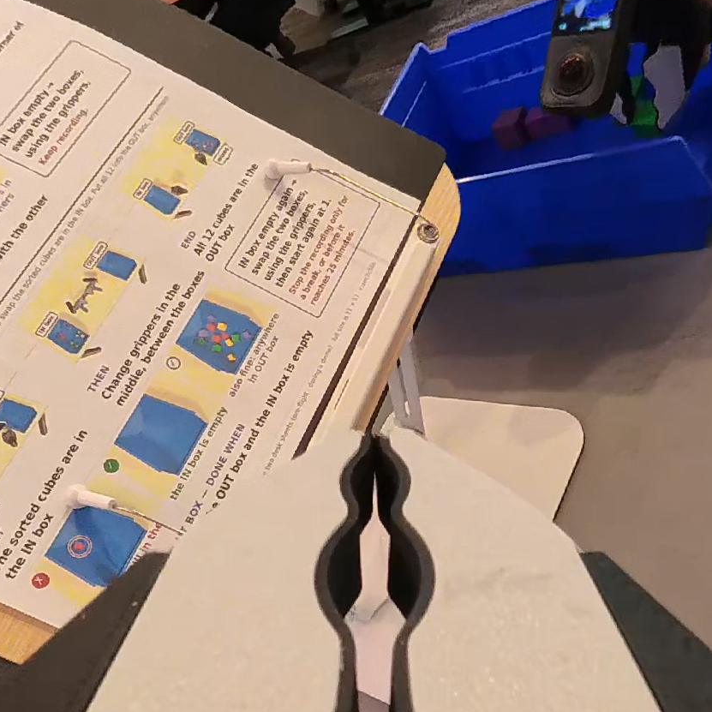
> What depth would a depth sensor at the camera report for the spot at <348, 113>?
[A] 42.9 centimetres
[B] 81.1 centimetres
[A]
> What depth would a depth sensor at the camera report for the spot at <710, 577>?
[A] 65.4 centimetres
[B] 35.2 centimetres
[B]
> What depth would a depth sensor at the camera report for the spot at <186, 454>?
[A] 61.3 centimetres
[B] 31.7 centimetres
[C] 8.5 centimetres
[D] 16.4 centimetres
[B]
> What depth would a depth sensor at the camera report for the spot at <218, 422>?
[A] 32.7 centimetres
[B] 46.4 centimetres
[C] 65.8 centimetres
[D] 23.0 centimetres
[A]
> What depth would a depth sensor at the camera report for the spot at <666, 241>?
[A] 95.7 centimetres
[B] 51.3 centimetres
[B]
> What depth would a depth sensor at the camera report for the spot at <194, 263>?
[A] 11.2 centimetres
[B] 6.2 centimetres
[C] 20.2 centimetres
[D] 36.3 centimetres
[D]
